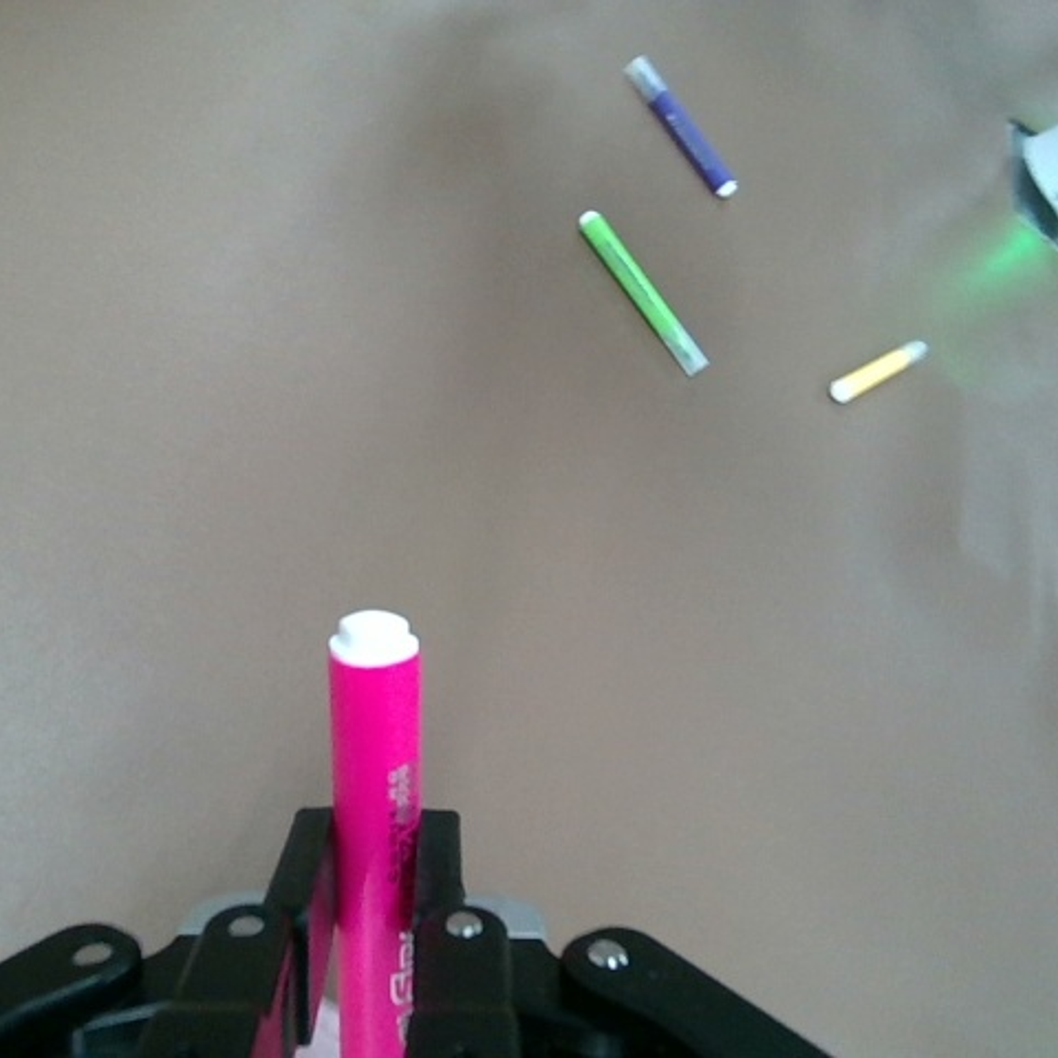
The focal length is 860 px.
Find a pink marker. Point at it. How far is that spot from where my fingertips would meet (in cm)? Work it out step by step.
Where the fingertips would meet: pixel (374, 861), depth ≈ 16.4 cm
Pink marker: pixel (373, 651), depth ≈ 14.0 cm
Ahead = object depth − fingertip depth = 14.0 − 16.4 = -2.4 cm
Right of the fingertips ≈ 0.1 cm
Down from the fingertips ≈ -4.4 cm
Total distance = √(ahead² + right² + down²) = √((-2.4)² + 0.1² + (-4.4)²) = 5.0 cm
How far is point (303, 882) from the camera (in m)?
0.134
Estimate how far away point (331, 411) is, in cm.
45.0
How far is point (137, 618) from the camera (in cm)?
37.0
